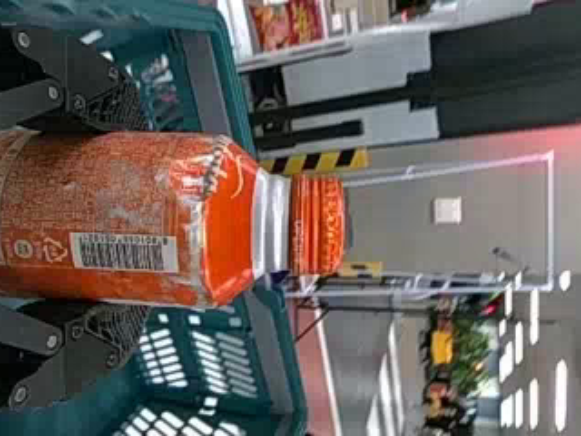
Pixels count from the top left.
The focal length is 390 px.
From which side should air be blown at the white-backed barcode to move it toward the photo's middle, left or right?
left

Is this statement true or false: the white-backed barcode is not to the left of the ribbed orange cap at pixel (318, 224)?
false

